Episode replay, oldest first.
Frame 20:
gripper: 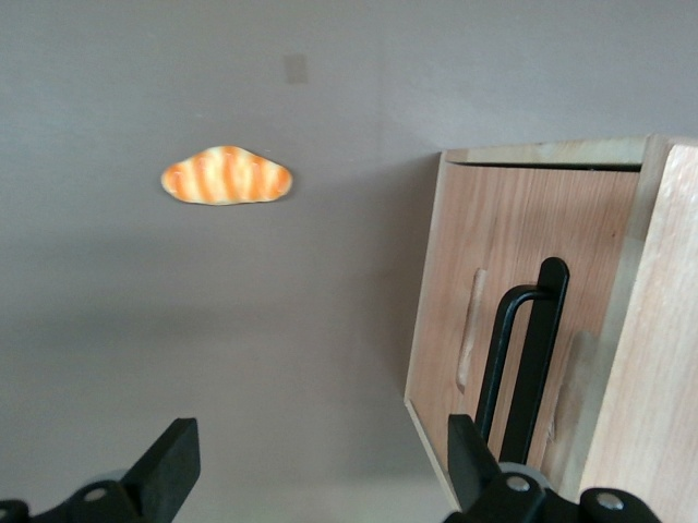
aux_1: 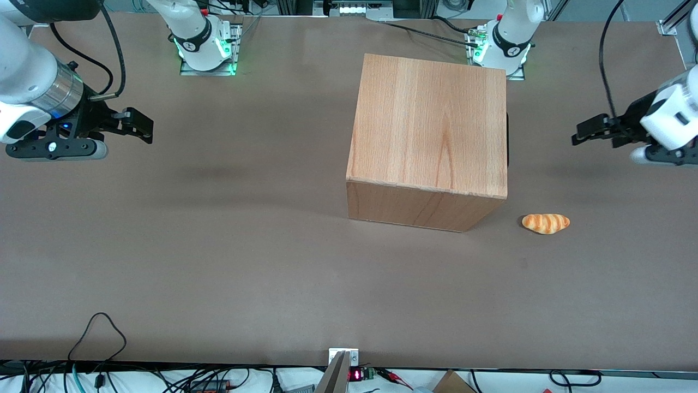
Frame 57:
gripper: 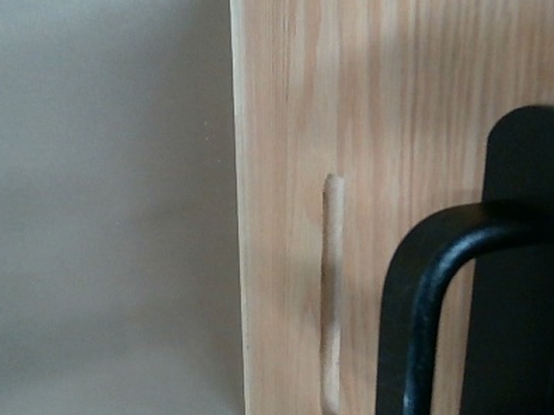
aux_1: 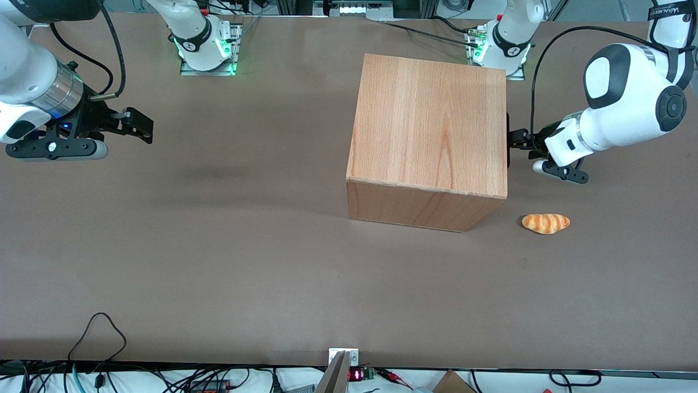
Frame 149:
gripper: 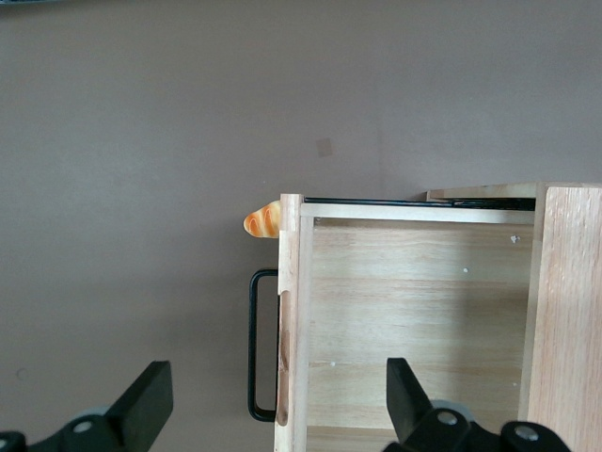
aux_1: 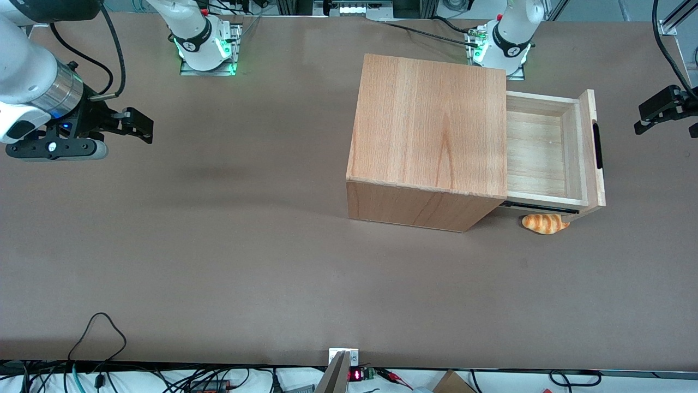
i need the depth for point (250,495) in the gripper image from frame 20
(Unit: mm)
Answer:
587 mm
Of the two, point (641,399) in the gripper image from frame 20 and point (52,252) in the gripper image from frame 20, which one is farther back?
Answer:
point (52,252) in the gripper image from frame 20
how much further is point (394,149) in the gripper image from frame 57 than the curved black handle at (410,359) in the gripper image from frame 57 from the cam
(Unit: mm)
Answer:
62 mm
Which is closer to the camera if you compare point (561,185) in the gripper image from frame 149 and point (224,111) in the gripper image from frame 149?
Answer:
point (561,185) in the gripper image from frame 149
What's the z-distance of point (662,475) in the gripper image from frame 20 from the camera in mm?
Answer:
242 mm
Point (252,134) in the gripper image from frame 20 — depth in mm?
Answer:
473 mm
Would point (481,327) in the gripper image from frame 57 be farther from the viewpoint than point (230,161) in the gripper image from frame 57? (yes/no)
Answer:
no
